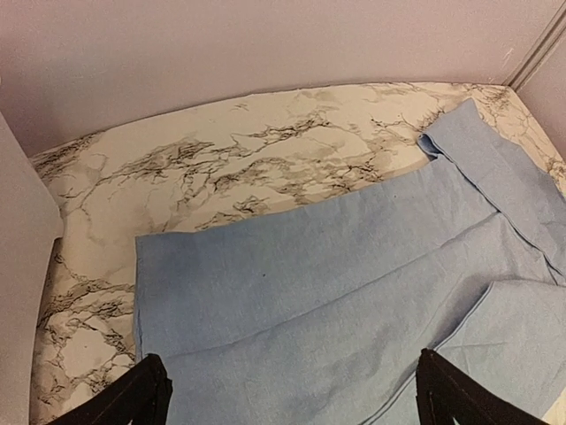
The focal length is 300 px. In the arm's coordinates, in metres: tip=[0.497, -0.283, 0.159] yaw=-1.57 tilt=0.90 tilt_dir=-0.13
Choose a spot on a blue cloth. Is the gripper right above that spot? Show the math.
Blue cloth: pixel (295, 316)
Where the gripper would land: (263, 364)
Gap right in the image ≈ 0.027 m
Gap up in the image ≈ 0.041 m
Image right, in the arm's axes = (cos(yaw), sin(yaw)) = (cos(-1.57), sin(-1.57)) = (0.001, -1.000)
Image up, in the arm's axes = (-sin(yaw), cos(yaw)) = (1.000, 0.001)
Move = gap right × image right + gap up × image up = 0.027 × (0.001, -1.000) + 0.041 × (1.000, 0.001) = (0.041, -0.027) m
New position = tip + move = (0.497, -0.283) + (0.041, -0.027) = (0.538, -0.310) m
Distance to move = √(0.041² + (-0.027)²) = 0.049 m
Lined up (within 0.02 m)? 0.049 ≥ 0.02, so no
